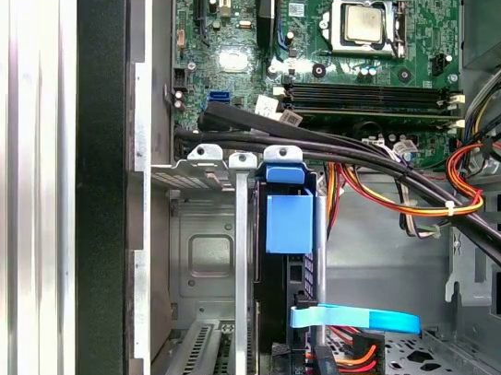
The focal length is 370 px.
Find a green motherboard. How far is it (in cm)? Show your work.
Location: (220, 57)
Endpoints: (173, 59), (458, 59)
Span in the image = 458 - 173 = 285 px
Actual span ≈ 24.6 cm
Depth = focal length · actual span / span in the image = 370 · 24.6 / 285 = 31.9 cm
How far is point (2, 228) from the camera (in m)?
0.303
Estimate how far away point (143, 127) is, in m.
0.149
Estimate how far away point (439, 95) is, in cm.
31.0
